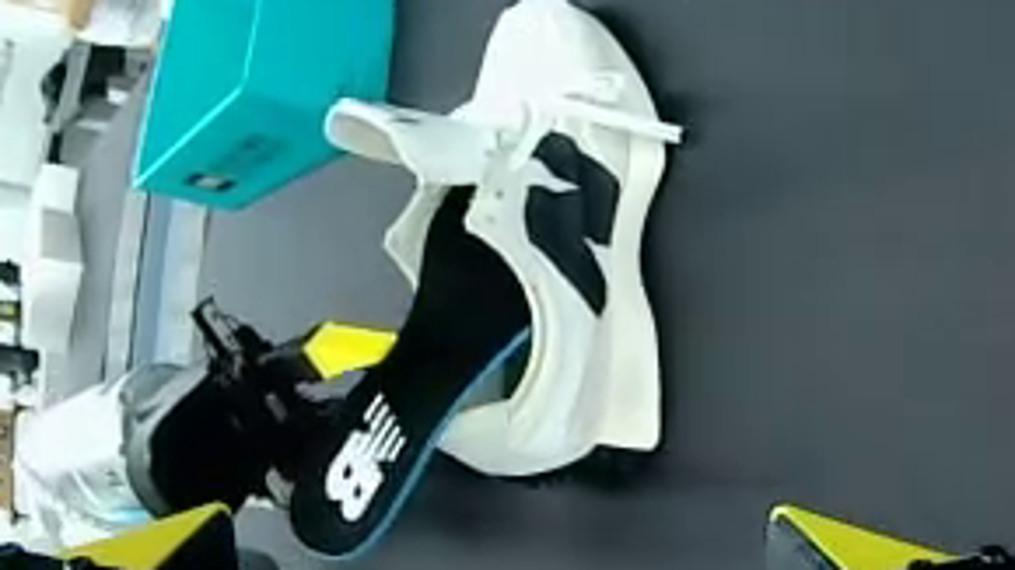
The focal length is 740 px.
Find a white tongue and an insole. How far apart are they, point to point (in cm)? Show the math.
White tongue: at (442, 145), depth ≈ 34.3 cm
Insole: at (467, 326), depth ≈ 34.7 cm
Offset across the image ≈ 8.7 cm
Depth offset = 34.7 - 34.3 = 0.4 cm
Straight-line distance = √(offset across the image² + depth offset²) = √(8.7² + 0.4²) = 8.7 cm
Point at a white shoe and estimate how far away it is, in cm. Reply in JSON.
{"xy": [561, 141], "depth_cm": 38.6}
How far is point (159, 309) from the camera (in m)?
1.207
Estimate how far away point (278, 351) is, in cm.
37.6
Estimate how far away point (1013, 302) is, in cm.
25.1
